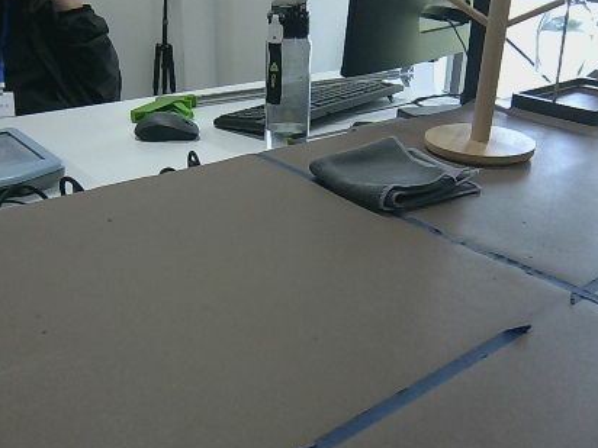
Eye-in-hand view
> How far off is pixel (156, 395) from whoever took this picture in m?
0.367 metres
> What is the Euclidean distance between pixel (341, 418) and pixel (73, 371) in m?
0.157 metres
> What is the depth value of pixel (341, 418) in m?
0.353 metres
> Could you estimate how far pixel (73, 371) is from the camera in m?
0.385 metres
> depth from camera for pixel (292, 224)
In m, please.
0.590 metres
